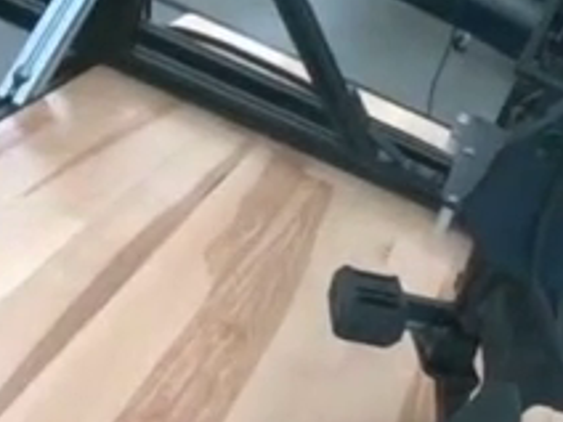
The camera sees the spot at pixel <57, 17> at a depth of 69 cm.
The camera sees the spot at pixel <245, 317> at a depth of 54 cm.
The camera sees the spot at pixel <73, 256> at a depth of 55 cm.
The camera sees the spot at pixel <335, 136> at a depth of 75 cm.
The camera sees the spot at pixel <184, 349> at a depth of 50 cm.
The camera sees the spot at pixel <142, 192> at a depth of 62 cm.
